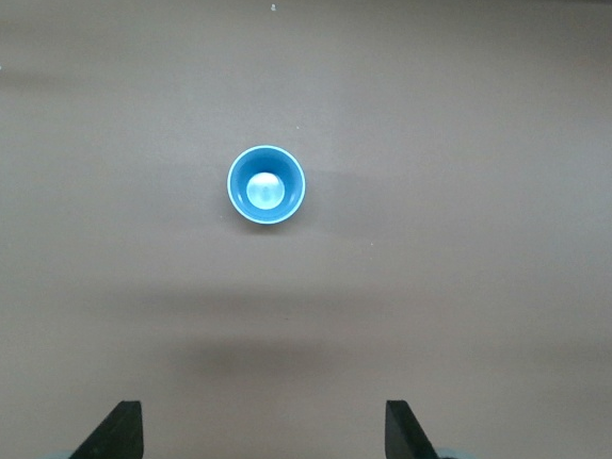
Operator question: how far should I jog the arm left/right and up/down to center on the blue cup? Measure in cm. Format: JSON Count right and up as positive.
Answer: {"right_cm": -2.4, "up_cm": 11.8}
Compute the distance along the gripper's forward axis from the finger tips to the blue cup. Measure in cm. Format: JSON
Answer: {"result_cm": 37.3}
